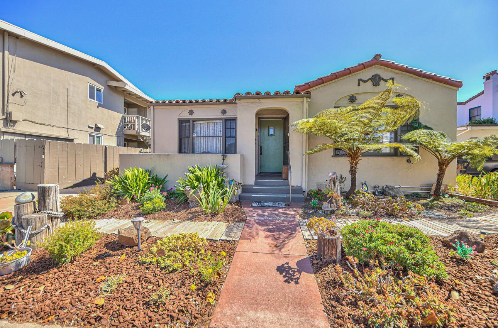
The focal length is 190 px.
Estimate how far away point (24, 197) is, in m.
3.10
